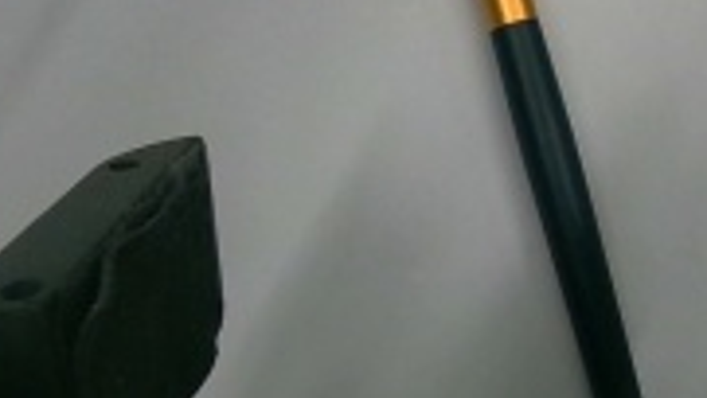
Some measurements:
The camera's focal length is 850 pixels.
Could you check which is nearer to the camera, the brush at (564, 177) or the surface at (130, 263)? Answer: surface at (130, 263)
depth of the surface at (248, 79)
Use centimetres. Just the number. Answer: 13.0
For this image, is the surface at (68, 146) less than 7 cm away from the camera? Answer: No.
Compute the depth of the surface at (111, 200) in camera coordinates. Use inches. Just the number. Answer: 3.5
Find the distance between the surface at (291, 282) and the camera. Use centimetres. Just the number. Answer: 13.0
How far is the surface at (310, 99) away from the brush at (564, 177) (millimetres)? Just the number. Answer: 40
